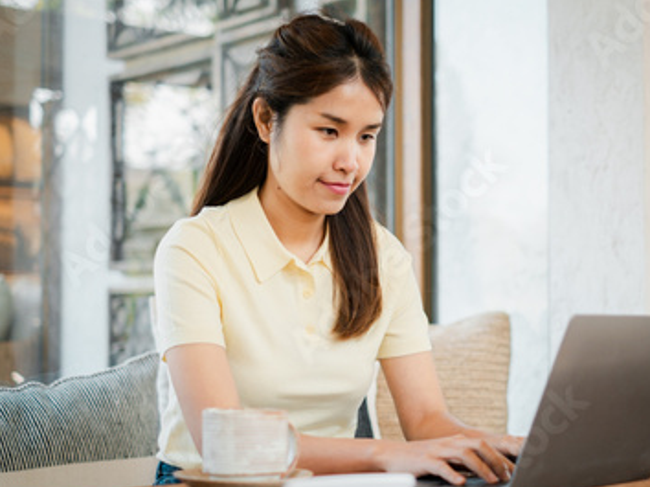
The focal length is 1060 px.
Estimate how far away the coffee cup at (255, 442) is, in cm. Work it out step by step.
Edges: (201, 442), (296, 442)
Actual span ≈ 9.4 cm
Span in the image = 296 − 201 = 95 px
Depth = focal length × actual span ÷ span in the image = 1060 × 9.4 ÷ 95 = 104.9 cm
